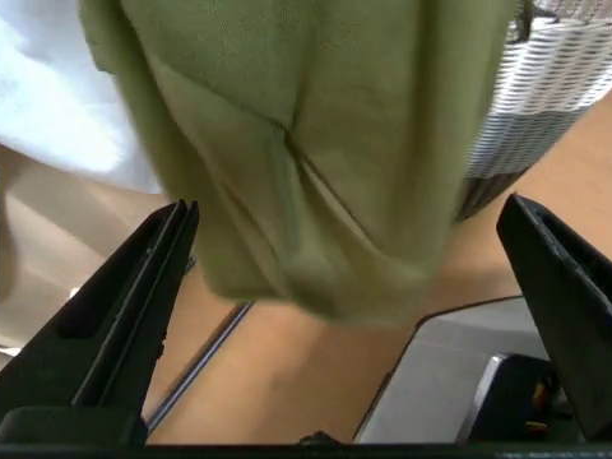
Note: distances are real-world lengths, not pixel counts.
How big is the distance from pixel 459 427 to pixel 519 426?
0.215 feet

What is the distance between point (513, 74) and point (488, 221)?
16.05 inches

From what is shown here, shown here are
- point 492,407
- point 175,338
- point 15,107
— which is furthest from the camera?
point 175,338

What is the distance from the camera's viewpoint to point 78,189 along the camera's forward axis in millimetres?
662

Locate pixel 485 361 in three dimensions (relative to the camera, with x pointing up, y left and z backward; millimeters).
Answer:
(-160, -216, -493)

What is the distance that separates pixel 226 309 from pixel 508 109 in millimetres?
620

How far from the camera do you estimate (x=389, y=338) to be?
2.567 feet

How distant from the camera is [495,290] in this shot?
79.4cm

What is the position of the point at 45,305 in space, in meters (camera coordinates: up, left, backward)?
(-0.134, 0.459, -0.733)

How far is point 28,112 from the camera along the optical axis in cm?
36.6

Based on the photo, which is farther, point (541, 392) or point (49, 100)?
point (541, 392)

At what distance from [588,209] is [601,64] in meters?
0.432

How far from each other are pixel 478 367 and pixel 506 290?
0.353 m

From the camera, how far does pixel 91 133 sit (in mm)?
392

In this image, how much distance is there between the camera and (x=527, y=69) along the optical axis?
0.520 metres

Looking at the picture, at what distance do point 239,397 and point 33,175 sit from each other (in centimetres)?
49.1

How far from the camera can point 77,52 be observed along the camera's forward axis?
33.2cm

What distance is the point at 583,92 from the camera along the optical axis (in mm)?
563

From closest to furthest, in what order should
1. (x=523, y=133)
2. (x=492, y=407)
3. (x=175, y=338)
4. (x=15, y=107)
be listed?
(x=15, y=107) < (x=492, y=407) < (x=523, y=133) < (x=175, y=338)

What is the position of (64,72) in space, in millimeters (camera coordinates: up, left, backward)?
(132, 202, -347)

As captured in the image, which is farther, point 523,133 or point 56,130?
point 523,133

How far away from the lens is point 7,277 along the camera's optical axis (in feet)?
2.114

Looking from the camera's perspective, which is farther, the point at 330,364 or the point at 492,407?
the point at 330,364
